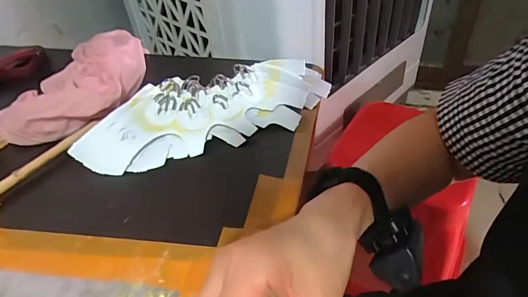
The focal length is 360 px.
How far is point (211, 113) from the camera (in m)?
0.400
